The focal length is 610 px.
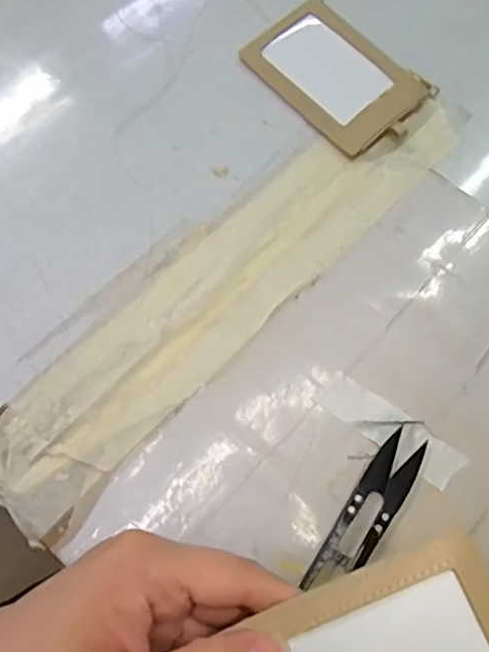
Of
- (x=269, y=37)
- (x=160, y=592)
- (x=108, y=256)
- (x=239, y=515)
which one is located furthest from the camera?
(x=269, y=37)

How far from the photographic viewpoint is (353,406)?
1.106ft

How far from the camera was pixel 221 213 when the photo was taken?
1.248ft

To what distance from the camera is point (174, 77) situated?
419 millimetres

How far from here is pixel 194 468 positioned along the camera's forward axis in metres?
0.33

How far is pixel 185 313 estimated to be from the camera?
355mm

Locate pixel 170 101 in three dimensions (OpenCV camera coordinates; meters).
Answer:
(-0.049, -0.148, 0.411)

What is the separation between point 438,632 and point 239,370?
7.07 inches

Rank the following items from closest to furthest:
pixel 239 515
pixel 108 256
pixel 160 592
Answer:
pixel 160 592 → pixel 239 515 → pixel 108 256

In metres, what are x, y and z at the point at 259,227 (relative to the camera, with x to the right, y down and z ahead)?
(0.009, -0.060, 0.376)

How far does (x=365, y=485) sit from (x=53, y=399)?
0.18 m

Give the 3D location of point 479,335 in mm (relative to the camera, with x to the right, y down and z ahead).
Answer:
(136, 6, 349)

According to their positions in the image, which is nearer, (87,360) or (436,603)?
(436,603)

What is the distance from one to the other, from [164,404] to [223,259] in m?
0.10

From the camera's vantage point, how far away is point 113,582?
0.19m

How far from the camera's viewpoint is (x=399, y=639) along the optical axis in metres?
0.20

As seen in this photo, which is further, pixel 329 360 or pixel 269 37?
pixel 269 37

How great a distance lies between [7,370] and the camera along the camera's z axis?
33.8 centimetres

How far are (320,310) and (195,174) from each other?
11.9 centimetres

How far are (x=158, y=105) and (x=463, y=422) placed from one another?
0.28 metres

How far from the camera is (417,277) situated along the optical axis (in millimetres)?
365

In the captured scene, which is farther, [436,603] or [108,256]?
[108,256]

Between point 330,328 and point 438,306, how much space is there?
0.215 ft
